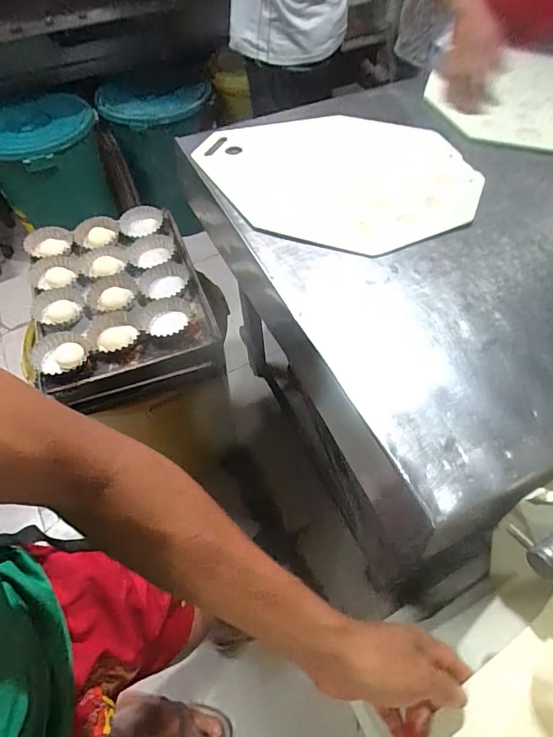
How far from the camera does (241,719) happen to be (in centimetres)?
96.3

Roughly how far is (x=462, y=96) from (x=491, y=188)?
0.29 meters

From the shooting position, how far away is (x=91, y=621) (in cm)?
45.6

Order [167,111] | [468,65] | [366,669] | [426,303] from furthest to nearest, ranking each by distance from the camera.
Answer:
[167,111] → [468,65] → [426,303] → [366,669]

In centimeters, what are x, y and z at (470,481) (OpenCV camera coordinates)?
(20.2, 11.8, 44.8)

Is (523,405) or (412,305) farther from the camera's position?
(412,305)

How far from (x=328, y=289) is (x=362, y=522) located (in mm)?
629

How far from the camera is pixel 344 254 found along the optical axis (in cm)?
64.1

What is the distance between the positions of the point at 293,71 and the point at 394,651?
1392 mm

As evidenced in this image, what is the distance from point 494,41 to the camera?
2.874ft

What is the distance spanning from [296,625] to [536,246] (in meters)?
0.62

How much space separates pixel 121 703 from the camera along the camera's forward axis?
0.92 metres

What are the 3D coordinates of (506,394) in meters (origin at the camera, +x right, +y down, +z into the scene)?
(0.267, 0.030, 0.499)

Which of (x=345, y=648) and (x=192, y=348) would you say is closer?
(x=345, y=648)

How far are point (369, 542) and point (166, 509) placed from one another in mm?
804

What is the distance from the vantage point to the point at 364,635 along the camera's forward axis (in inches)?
12.69

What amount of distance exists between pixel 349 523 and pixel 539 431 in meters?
0.64

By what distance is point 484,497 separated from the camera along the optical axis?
43.8 centimetres

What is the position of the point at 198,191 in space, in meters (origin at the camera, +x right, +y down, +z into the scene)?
(-0.161, -0.368, 0.891)

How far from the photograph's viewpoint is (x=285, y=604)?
324mm

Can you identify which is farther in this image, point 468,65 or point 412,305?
point 468,65

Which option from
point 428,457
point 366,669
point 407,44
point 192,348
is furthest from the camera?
point 407,44

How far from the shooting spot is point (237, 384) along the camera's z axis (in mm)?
1503
